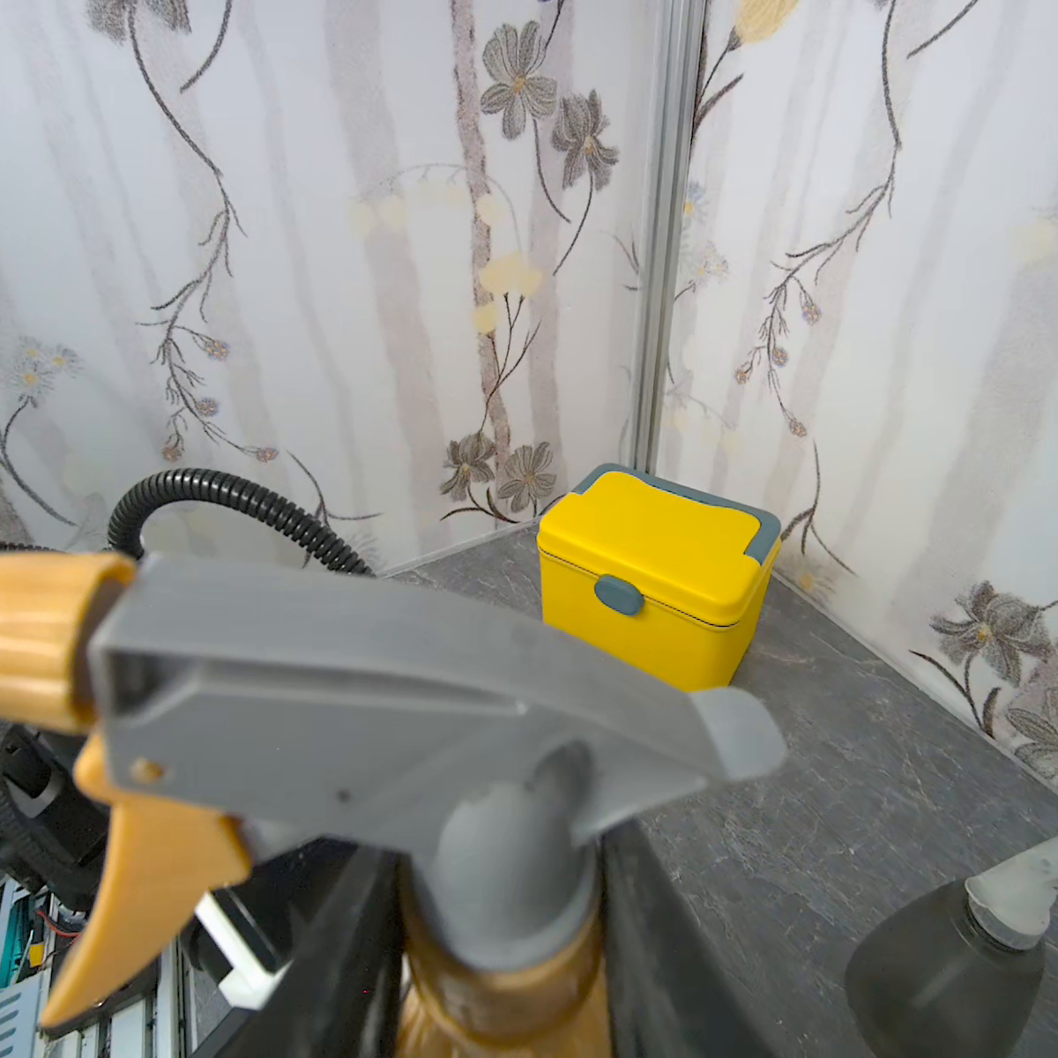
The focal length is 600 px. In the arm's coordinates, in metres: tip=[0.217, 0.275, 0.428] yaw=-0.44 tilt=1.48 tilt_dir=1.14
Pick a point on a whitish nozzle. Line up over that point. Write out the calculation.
Whitish nozzle: pixel (1013, 894)
Spot straight below the gripper: (497, 855)
Error right in the image: about 0.252 m
Error up in the image: about 0.112 m (measured parallel to the ground, though from here the point appears below the landing spot)
Image right, in the arm's axes = (cos(yaw), sin(yaw)) = (cos(-0.44), sin(-0.44)) = (0.905, -0.426)
Image up, in the arm's axes = (-sin(yaw), cos(yaw)) = (0.426, 0.905)
Move = error right * image right + error up * image up = 0.252 * (0.905, -0.426) + 0.112 * (0.426, 0.905) = (0.276, -0.006) m
New position = tip + move = (0.217, 0.275) + (0.276, -0.006) = (0.493, 0.269) m
Distance to move = sqrt(0.276^2 + (-0.006)^2) = 0.276 m
Already lined up (within 0.02 m)? 0.276 >= 0.02, so no
